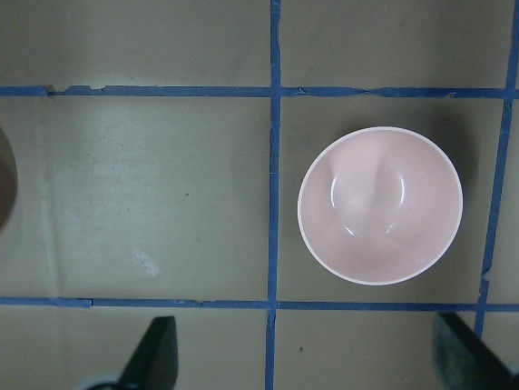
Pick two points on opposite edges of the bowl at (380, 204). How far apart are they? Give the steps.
True size: about 15.1 cm
Opposite edges: (321, 264), (438, 147)
Size in the image = sqrt((438 - 321)^2 + (264 - 147)^2) = 165 px
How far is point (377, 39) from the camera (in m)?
0.41
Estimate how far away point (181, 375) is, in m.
0.50
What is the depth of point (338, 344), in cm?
48.9
